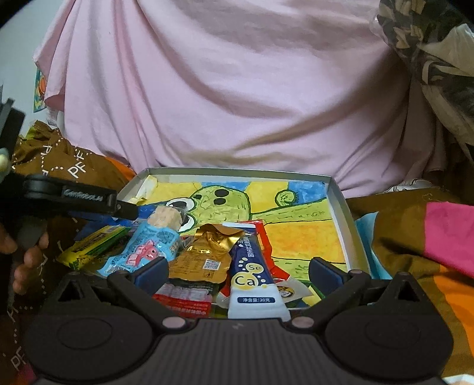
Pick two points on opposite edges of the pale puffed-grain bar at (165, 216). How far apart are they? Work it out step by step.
Physical size ≈ 4.5 cm
Endpoints: (150, 214), (182, 220)
Apparent size = √((182 - 150)² + (220 - 214)²) = 33 px
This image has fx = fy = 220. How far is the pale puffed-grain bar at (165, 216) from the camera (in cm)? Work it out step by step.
Distance from the camera = focal length × physical size / apparent size = 220 × 4.5 / 33 = 30.0 cm
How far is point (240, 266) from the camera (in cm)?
19.1
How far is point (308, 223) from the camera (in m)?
0.305
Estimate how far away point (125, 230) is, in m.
0.260
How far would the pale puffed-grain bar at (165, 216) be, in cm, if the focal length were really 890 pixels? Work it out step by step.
Distance from the camera = focal length × physical size / apparent size = 890 × 4.5 / 33 = 121.4 cm
